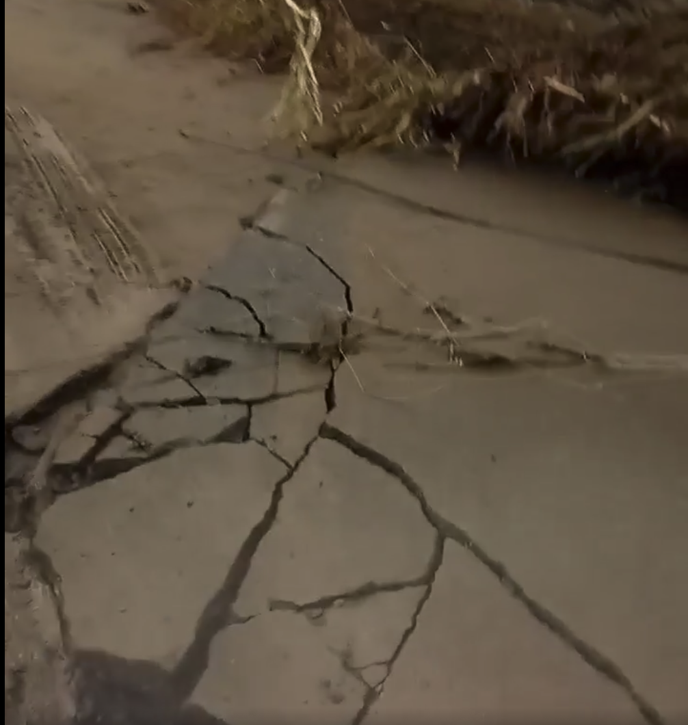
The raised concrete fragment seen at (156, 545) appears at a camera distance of 294 centimetres.
